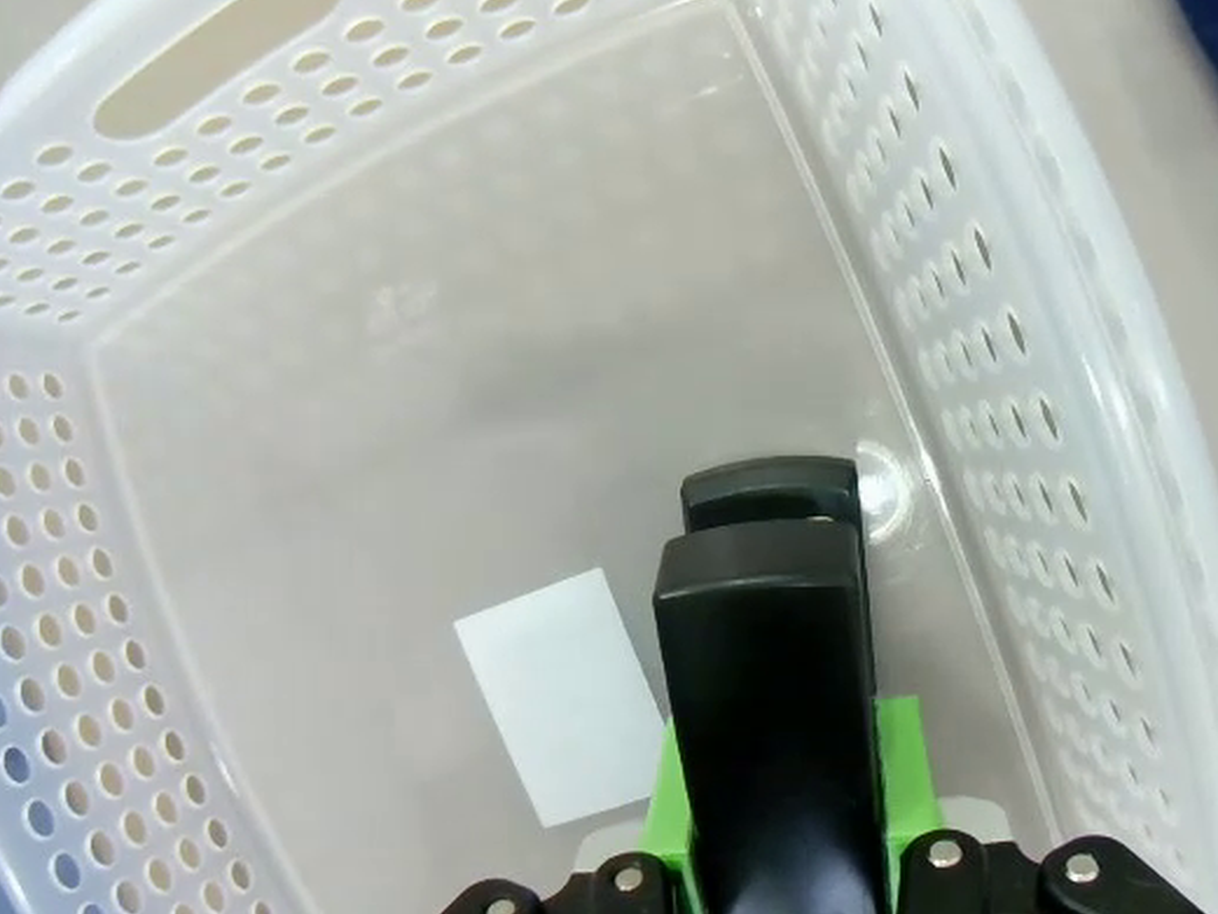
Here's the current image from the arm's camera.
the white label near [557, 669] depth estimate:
17.5 centimeters
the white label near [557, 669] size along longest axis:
5.0 centimeters
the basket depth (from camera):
16.9 centimeters
